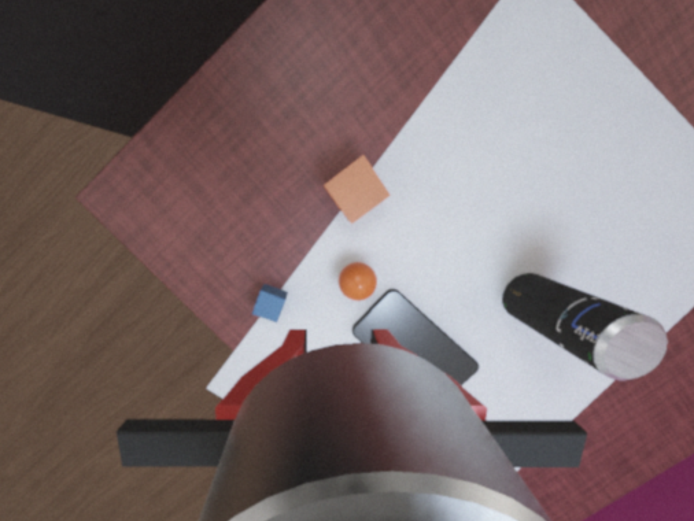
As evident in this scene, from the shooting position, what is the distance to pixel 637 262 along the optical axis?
1.287 feet

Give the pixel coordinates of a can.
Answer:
(587,325)

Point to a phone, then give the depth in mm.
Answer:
[416,335], 376 mm

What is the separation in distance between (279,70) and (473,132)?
198mm

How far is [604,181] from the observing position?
0.369 metres

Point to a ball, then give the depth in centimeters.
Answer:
(357, 281), 32.4 centimeters

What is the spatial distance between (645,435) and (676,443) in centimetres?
4.6

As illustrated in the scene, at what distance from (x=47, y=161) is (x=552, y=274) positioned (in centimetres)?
135.3

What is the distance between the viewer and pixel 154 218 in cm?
33.1

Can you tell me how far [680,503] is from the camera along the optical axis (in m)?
0.537

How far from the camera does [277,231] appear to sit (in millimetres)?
346

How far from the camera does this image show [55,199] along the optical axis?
3.310 feet

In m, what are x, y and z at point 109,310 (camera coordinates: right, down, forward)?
(-0.840, 0.176, 1.097)

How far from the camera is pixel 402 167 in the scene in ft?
1.135

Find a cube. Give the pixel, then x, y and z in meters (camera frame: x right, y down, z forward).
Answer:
(357, 189), at (0.008, -0.063, 0.303)

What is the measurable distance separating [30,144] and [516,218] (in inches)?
52.94

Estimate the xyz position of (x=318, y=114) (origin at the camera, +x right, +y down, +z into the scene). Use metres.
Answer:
(-0.029, -0.141, 0.328)

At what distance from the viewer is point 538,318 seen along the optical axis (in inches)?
12.63
